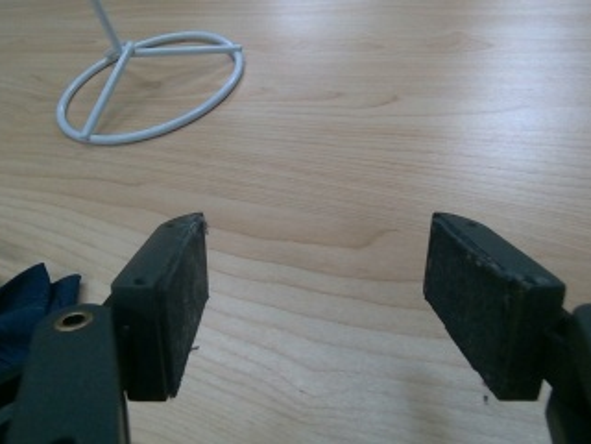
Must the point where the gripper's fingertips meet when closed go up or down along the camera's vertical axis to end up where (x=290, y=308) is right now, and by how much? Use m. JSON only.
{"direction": "down", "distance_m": 0.025}

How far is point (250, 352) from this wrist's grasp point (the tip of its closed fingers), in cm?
5.6

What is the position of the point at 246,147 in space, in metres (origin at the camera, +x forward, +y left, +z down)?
(0.223, 0.027, -0.042)

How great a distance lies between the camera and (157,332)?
0.229 feet

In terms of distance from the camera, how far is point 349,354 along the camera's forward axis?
14.0 centimetres

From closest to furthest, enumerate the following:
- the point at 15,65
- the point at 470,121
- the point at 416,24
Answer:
the point at 470,121, the point at 416,24, the point at 15,65

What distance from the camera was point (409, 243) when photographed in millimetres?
166

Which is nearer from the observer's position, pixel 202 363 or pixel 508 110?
pixel 202 363

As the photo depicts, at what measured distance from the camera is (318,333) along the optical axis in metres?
0.147

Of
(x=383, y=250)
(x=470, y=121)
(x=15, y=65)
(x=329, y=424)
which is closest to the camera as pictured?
(x=329, y=424)

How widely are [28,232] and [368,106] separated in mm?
197

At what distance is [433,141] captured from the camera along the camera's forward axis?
0.203 m

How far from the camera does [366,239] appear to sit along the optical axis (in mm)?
171

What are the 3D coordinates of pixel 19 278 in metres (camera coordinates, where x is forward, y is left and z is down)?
(0.168, 0.119, 0.024)

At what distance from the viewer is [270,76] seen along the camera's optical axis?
267mm

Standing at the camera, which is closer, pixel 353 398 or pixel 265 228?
pixel 353 398

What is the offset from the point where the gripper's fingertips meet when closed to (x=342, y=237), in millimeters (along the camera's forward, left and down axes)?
(61, -14, -2)

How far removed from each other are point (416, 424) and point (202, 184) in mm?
147

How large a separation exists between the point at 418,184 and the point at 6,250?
0.208 metres

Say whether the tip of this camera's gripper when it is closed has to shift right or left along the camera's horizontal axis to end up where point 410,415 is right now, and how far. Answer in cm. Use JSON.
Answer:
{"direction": "right", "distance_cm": 3.0}

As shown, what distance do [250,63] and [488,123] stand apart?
6.43 inches

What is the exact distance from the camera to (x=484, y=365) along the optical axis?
7.8 centimetres

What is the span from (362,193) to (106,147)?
0.536 feet

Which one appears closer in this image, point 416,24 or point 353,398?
point 353,398

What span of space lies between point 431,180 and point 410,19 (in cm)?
15.9

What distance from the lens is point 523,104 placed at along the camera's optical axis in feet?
0.691

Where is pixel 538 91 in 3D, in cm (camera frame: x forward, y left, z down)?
(21.5, -12.9, -6.9)
